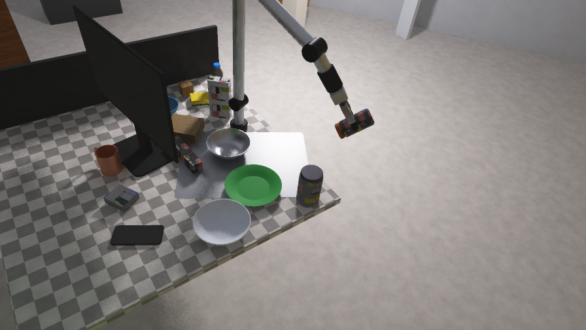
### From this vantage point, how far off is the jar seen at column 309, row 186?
1.30 m

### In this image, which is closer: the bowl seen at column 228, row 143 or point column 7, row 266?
point column 7, row 266

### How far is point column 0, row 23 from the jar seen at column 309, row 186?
1.75 m

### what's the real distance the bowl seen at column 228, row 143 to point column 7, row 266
0.82 m

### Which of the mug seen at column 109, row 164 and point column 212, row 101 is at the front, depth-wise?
the mug seen at column 109, row 164

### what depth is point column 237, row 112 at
1.58 m

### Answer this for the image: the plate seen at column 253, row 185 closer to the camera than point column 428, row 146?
yes

